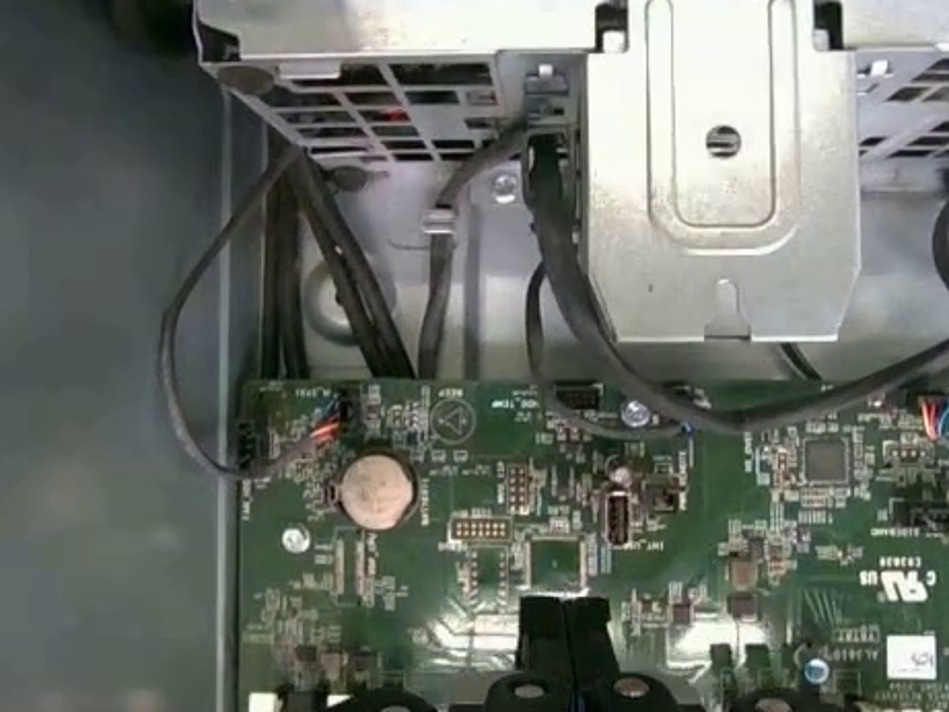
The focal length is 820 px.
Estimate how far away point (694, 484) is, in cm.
22.4
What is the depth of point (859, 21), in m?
0.148
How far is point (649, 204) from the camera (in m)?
0.146
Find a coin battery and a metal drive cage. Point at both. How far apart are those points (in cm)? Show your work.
Coin battery: pixel (375, 482), depth ≈ 22.1 cm
Metal drive cage: pixel (719, 85), depth ≈ 14.6 cm
Offset across the image ≈ 11.4 cm
Depth offset = 22.1 − 14.6 = 7.5 cm
Straight-line distance = √(offset across the image² + depth offset²) = √(11.4² + 7.5²) = 13.6 cm
